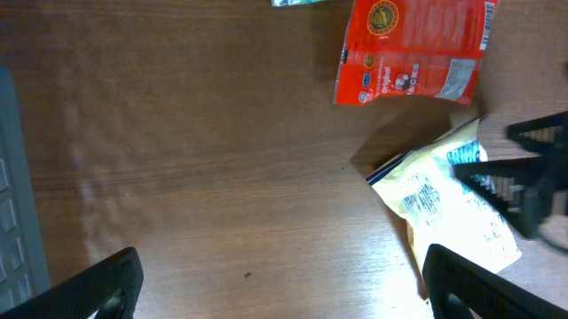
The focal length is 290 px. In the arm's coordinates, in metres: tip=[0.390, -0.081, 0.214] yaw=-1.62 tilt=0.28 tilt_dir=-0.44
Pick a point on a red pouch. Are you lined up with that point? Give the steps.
Red pouch: pixel (414, 45)
Going straight down, the gripper lands at: (261, 151)
Offset right in the picture ≈ 0.141 m
Offset up in the picture ≈ 0.106 m
Picture right, in the arm's axes = (cos(yaw), sin(yaw)) = (cos(-1.62), sin(-1.62)) = (-0.049, -0.999)
Picture up, in the arm's axes = (-sin(yaw), cos(yaw)) = (0.999, -0.049)
Move = offset right × picture right + offset up × picture up = 0.141 × (-0.049, -0.999) + 0.106 × (0.999, -0.049) = (0.099, -0.146) m
Goal = tip + move = (0.390, -0.081) + (0.099, -0.146) = (0.489, -0.227) m
Length of the move = √(0.099² + (-0.146)²) = 0.176 m
Lined up (within 0.02 m)? 0.176 ≥ 0.02, so no
